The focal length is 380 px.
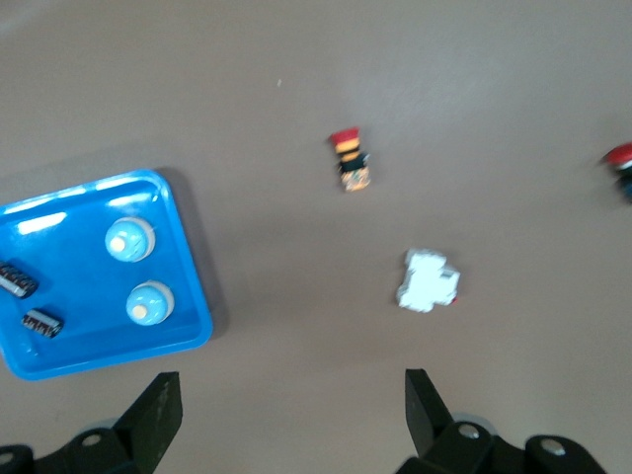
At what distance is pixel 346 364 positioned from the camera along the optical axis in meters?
0.582

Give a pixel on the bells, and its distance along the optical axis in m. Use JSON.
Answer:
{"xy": [129, 239], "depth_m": 0.519}

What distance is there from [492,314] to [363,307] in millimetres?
187

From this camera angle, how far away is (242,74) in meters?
0.503

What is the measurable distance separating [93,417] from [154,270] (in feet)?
0.944

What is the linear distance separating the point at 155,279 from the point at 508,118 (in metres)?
0.542

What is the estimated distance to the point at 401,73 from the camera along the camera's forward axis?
492 millimetres

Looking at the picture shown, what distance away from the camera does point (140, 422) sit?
0.114 metres

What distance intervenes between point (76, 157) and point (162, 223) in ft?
0.496

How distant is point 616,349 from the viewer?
552mm

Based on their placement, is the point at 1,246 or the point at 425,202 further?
the point at 1,246

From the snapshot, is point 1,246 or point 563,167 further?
point 1,246

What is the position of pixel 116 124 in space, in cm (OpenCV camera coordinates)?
(-28.0, -15.8, 52.5)

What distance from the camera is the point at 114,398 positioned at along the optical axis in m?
0.616

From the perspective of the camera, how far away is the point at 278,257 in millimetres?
552

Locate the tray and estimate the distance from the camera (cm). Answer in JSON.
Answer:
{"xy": [79, 286], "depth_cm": 57.5}

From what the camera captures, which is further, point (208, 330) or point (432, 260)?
point (208, 330)

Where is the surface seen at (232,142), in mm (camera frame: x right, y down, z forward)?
(-117, -131, 522)

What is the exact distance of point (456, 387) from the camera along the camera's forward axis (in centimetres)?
58.0
